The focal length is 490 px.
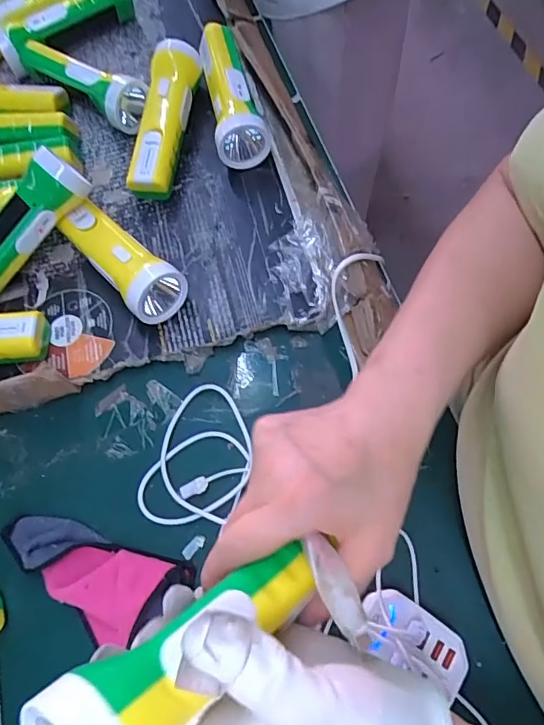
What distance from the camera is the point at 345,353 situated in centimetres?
43.4

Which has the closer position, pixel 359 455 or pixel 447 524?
pixel 359 455

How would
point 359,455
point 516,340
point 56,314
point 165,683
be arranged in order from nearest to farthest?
point 165,683 → point 359,455 → point 516,340 → point 56,314

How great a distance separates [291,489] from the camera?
23.4cm

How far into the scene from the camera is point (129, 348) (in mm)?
443

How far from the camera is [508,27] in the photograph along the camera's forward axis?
1523mm

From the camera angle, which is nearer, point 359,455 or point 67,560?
point 359,455

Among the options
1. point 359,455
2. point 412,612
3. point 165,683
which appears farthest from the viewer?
point 412,612

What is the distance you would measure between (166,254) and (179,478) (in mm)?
216

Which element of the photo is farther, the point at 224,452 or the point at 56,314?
the point at 56,314

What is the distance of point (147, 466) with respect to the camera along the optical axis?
412 mm

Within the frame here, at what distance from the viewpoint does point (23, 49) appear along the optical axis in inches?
21.73

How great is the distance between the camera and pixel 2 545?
1.308 ft

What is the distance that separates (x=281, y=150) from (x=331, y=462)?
0.38 meters

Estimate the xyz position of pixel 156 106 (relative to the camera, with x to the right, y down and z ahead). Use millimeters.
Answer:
(-118, -261, 502)

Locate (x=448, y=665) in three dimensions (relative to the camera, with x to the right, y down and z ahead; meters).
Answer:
(0.114, 0.195, 0.317)

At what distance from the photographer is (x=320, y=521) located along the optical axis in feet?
0.78

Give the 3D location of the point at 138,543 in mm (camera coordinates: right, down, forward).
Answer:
(-107, 144, 392)

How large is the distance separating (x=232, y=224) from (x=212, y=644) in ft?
1.26

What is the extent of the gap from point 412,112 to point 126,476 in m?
1.38

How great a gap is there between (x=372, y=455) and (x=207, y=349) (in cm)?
22.7

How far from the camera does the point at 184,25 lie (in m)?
0.60

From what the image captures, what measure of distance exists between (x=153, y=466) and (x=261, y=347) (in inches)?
5.43
